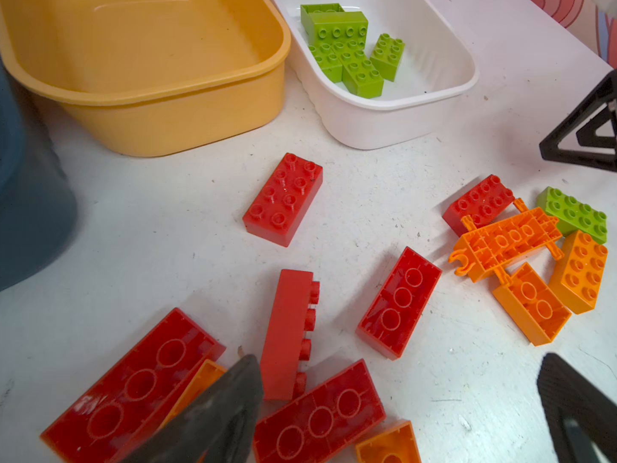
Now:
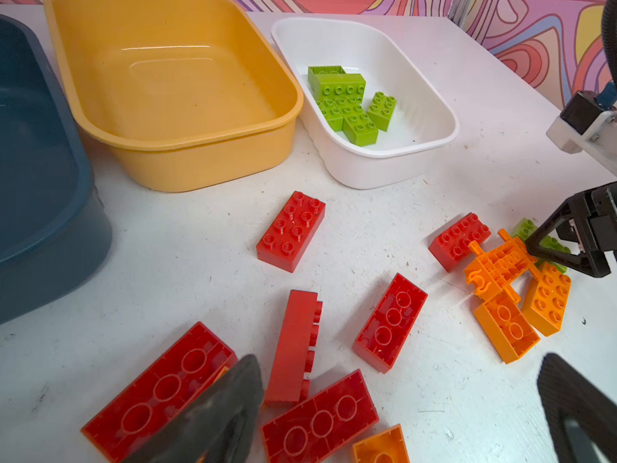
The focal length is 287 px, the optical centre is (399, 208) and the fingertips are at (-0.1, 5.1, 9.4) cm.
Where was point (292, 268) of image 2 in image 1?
[286, 241]
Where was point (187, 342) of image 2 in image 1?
[163, 331]
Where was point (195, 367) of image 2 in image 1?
[173, 360]
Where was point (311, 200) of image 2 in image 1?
[305, 163]
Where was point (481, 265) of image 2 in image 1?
[502, 236]
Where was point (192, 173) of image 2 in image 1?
[167, 133]
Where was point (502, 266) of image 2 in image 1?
[526, 236]
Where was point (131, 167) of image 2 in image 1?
[94, 129]
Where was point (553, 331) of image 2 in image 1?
[586, 309]
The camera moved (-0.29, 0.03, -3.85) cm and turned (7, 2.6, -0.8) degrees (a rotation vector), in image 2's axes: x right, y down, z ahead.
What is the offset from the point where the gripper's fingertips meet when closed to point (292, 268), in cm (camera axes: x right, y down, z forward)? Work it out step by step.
In image 1: (286, 241)
Lens distortion: small
With the camera's turn undone = (286, 241) rotated by (-7, -2.6, 0.8) degrees = (267, 276)
Disparity in x = 267 − 292 = -25 px
Pixels from centre = 267 − 399 = -132 px
Depth = (focal length × move right − pixels from centre × move ahead) / disparity = (287 × (-0.29) − (-132) × (-3.85)) / (-25) = (-83.23 − 508.2) / (-25) = -591.43 / (-25) = 23.7 cm
Right of the camera ≈ -8.9 cm
Down from the camera ≈ 4.6 cm
Offset = (right, down, depth) − fingertips = (-8.9, 4.6, 23.7) − (-0.1, 5.1, 9.4) = (-8.8, -0.5, 14.3) cm
Between the fingers? no
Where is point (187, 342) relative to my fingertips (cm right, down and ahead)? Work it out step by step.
In image 1: (163, 331)
Lens distortion: small
With the camera's turn undone = (163, 331) rotated by (-7, -2.6, 0.8) degrees = (122, 378)
Disparity in x = 122 − 187 = -65 px
Pixels from centre = 122 − 399 = -277 px
Depth = (focal length × move right − pixels from centre × move ahead) / disparity = (287 × (-0.29) − (-277) × (-3.85)) / (-65) = (-83.23 − 1066.45) / (-65) = -1149.68 / (-65) = 17.7 cm
Right of the camera ≈ -13.1 cm
Down from the camera ≈ 7.7 cm
Offset = (right, down, depth) − fingertips = (-13.1, 7.7, 17.7) − (-0.1, 5.1, 9.4) = (-13.0, 2.6, 8.3) cm
Between the fingers? no
